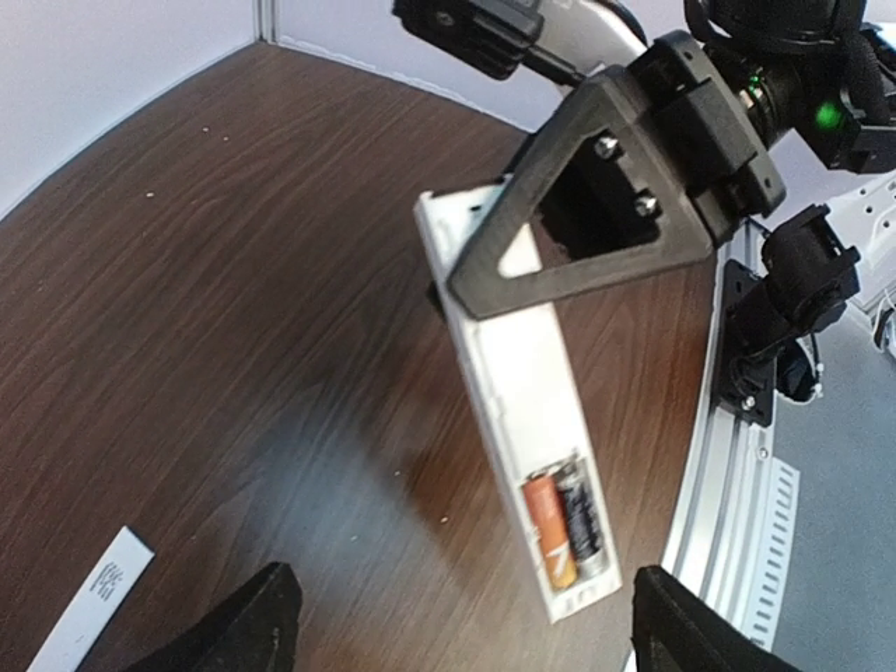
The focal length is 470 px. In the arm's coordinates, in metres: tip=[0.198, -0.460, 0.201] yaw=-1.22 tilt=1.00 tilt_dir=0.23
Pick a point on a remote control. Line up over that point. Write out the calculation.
Remote control: pixel (525, 406)
Going straight down, the gripper lands at: (405, 608)
Offset right in the picture ≈ 0.022 m
Offset up in the picture ≈ 0.056 m
Picture right, in the arm's axes = (cos(yaw), sin(yaw)) = (cos(-1.22), sin(-1.22)) = (0.344, -0.939)
Picture up, in the arm's axes = (-sin(yaw), cos(yaw)) = (0.939, 0.344)
Move = offset right · picture right + offset up · picture up = 0.022 · (0.344, -0.939) + 0.056 · (0.939, 0.344) = (0.060, -0.001) m
Target = tip + move = (0.198, -0.460) + (0.060, -0.001) = (0.258, -0.461) m
Distance to move = √(0.060² + (-0.001)²) = 0.060 m
Already lined up (within 0.02 m)? 0.060 ≥ 0.02, so no
